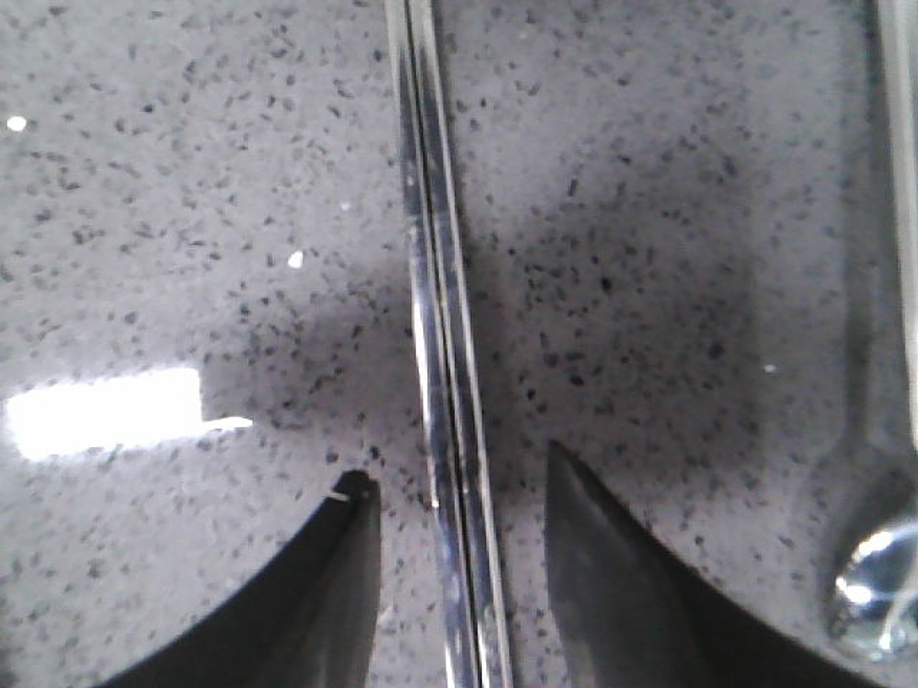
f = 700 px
The spoon at 875,594 is positioned to the gripper's right.
For the fingertips to be even with the spoon at 875,594, the arm must advance 30 mm.
To bring the jaws onto the spoon at 875,594 vertically in the wrist view, the gripper should travel 40 mm down.
